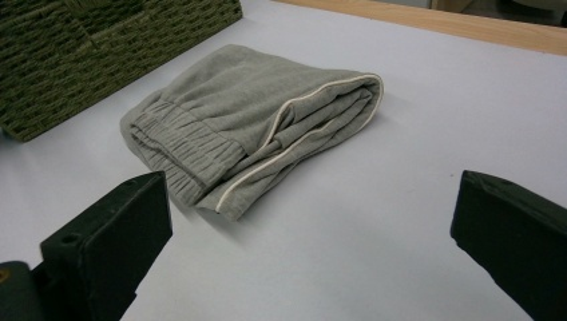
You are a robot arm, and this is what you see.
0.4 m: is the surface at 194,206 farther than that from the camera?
no
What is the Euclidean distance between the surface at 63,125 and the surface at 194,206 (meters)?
0.281 m
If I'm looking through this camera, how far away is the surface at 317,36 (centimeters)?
40.2 cm
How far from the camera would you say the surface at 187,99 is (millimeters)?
305 mm
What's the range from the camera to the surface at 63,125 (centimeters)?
38.3 cm
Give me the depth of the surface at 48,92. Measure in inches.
14.2 in
